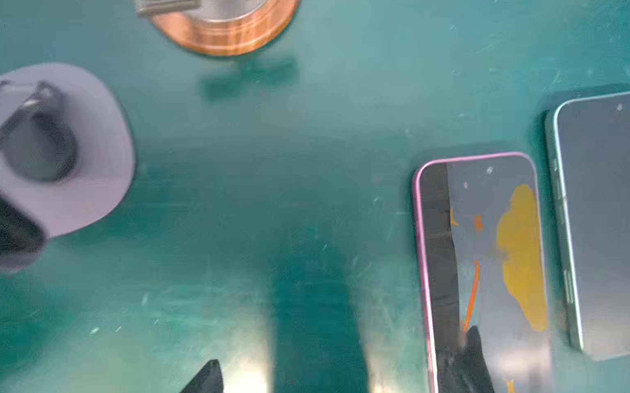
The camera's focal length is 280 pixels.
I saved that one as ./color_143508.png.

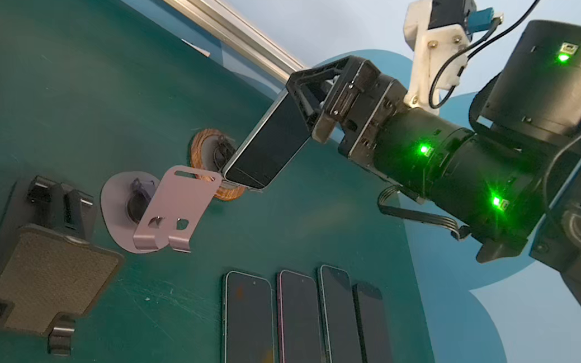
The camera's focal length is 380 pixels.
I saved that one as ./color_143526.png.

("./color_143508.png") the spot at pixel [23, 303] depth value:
15 cm.
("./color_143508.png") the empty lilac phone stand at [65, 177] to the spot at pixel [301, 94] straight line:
13 cm.
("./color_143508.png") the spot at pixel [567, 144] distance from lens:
16 cm.
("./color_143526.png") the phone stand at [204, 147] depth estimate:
46 cm.
